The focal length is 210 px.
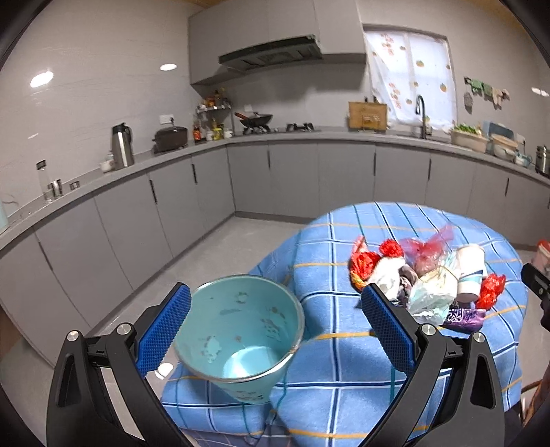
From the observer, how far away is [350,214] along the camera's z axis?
1.872 ft

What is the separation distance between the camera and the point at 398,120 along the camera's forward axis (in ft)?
5.14

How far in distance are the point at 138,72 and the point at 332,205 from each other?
82.77 inches

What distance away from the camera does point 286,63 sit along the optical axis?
1.70 meters

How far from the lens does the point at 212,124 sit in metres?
2.13

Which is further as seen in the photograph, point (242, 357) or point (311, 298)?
point (242, 357)

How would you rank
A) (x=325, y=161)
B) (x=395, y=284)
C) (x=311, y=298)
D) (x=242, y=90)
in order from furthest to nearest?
(x=242, y=90)
(x=325, y=161)
(x=311, y=298)
(x=395, y=284)

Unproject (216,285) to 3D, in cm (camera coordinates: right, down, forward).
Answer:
(-11.6, 11.8, 39.9)

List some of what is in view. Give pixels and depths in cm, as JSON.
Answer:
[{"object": "teal bin", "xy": [240, 330], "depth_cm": 45.0}]

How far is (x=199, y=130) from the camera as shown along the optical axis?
6.692 ft

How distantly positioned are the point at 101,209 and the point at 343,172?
1592 mm

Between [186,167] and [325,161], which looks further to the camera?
[325,161]

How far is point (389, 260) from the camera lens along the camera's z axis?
12.38 inches

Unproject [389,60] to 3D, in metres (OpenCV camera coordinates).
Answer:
(1.120, -1.620, 1.360)

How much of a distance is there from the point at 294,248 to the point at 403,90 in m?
2.05

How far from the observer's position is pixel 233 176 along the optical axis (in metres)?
1.89

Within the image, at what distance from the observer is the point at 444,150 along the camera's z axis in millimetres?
1080

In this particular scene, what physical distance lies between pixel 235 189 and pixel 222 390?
1755mm
